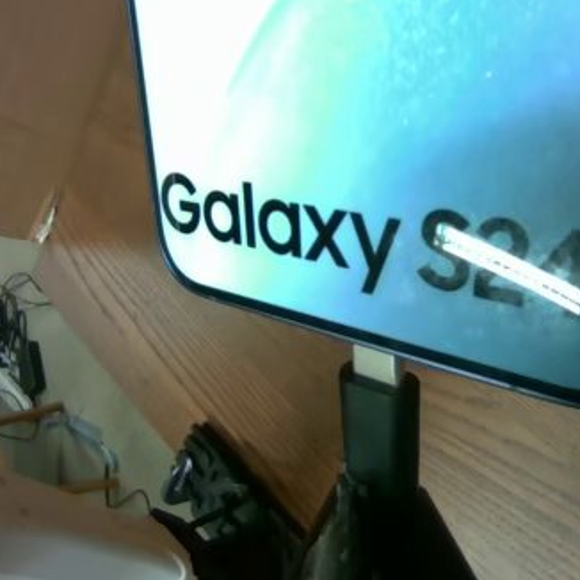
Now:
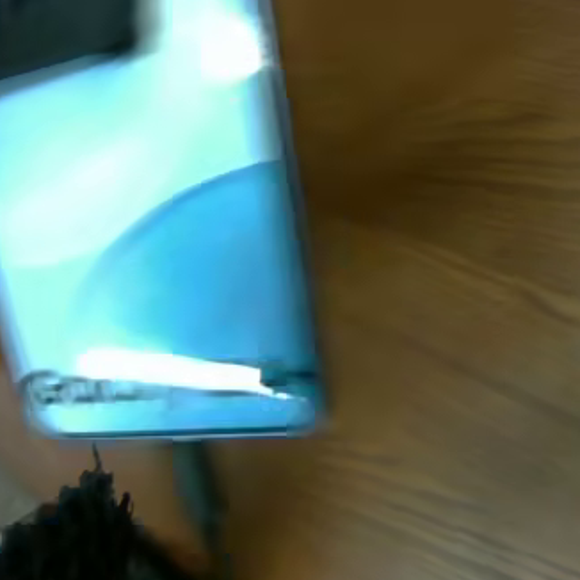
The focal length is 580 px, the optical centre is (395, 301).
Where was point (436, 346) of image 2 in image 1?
hidden
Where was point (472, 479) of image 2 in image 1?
[566, 437]
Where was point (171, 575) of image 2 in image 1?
[239, 473]
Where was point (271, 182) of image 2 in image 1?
moved
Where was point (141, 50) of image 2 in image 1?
out of view
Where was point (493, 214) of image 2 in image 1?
out of view
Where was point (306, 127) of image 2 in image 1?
hidden
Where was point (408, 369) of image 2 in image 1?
hidden
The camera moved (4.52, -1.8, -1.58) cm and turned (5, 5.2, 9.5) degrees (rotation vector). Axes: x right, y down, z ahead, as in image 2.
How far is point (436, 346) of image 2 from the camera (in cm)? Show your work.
Same point in image 1: hidden, so can't triangulate
Estimated depth: about 44.4 cm
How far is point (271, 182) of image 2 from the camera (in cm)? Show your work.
Same point in image 1: it moved, so can't triangulate
Estimated depth: about 11.7 cm
